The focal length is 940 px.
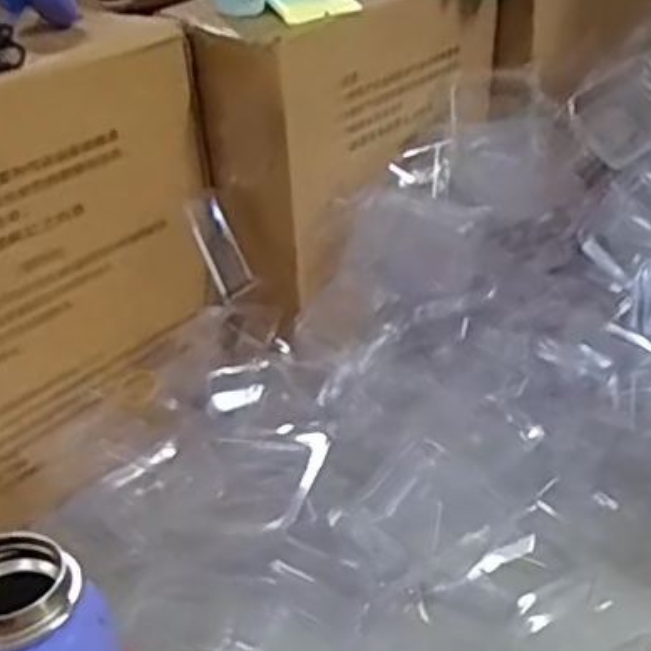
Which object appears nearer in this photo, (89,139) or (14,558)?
(14,558)

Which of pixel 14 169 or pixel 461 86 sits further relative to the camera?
pixel 461 86

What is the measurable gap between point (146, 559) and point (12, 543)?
0.173 meters

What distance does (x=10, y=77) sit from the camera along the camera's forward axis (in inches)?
22.43

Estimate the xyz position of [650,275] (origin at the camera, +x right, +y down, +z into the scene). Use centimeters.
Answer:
(24.9, -3.8, 71.2)

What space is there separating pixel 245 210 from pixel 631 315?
0.296m

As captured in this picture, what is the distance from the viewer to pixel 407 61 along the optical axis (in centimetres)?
74.1

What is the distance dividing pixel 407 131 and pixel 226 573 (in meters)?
0.384

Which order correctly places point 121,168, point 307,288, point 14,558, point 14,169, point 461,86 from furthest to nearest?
point 461,86, point 307,288, point 121,168, point 14,169, point 14,558

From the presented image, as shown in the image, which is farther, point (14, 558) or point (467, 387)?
point (467, 387)

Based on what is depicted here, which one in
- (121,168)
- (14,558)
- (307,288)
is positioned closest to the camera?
(14,558)

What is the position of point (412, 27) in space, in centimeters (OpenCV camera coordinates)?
(6.8, -22.0, 73.6)

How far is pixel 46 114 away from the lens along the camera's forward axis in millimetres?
585

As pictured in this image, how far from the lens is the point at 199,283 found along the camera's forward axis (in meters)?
0.710

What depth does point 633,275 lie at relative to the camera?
2.336ft

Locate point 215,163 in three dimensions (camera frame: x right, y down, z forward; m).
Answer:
(-0.076, -0.112, 0.698)

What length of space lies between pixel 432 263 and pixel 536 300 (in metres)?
0.080

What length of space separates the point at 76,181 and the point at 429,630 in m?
0.348

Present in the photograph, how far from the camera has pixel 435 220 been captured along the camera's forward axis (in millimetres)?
673

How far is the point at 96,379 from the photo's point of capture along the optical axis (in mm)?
666

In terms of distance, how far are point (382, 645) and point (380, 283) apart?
0.270 m

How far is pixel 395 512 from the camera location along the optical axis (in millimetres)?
584

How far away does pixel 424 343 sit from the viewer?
0.684 m
